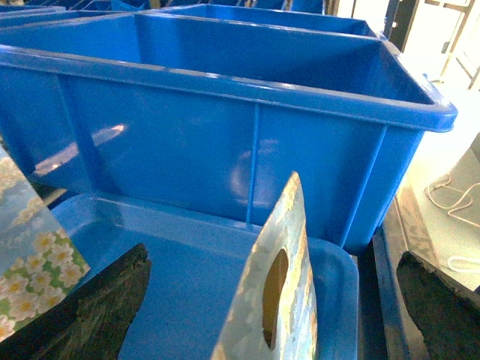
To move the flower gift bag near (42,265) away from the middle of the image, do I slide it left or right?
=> Left
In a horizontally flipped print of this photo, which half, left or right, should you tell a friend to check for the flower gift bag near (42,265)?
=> Right
